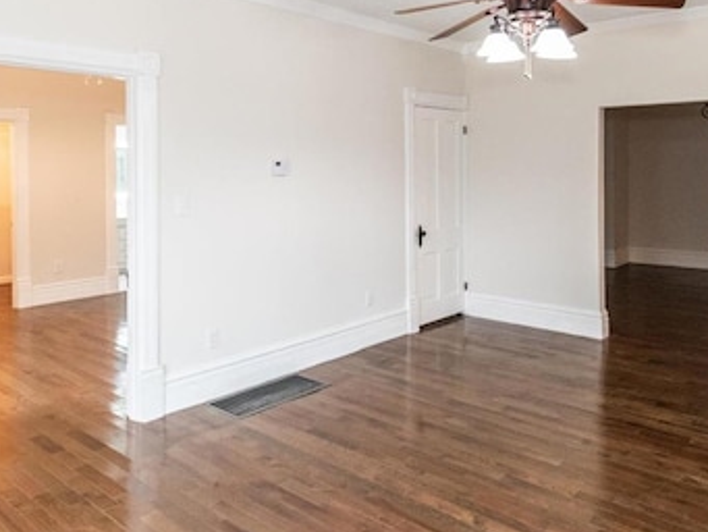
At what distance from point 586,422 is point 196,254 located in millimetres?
2679

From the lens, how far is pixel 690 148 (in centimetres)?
992

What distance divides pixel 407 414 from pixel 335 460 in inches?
31.7

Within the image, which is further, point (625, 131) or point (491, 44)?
point (625, 131)

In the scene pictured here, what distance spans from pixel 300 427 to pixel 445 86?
3768mm

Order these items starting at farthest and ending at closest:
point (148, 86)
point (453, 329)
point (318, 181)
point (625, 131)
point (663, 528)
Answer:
point (625, 131) → point (453, 329) → point (318, 181) → point (148, 86) → point (663, 528)

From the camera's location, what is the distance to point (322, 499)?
127 inches

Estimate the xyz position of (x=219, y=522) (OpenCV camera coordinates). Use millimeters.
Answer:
(-607, 1133, 3027)

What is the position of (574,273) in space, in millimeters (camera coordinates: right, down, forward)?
(2011, 51, 6171)

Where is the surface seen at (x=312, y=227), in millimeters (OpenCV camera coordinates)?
(-336, -314, 5218)

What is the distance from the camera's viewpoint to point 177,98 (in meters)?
4.12

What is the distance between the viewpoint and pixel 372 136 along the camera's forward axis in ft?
18.6

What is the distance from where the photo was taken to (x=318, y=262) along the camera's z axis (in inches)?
209

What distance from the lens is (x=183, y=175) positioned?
13.9ft

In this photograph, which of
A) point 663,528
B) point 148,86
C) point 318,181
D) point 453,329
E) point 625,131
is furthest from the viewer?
point 625,131

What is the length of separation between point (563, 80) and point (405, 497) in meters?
4.27

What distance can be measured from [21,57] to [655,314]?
6397 millimetres

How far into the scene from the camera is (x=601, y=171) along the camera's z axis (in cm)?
594

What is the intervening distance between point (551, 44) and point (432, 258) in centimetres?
352

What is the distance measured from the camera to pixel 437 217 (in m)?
6.45

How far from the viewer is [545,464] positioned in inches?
142

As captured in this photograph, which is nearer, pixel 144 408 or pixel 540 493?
pixel 540 493

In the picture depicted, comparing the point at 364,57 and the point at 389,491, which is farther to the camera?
the point at 364,57
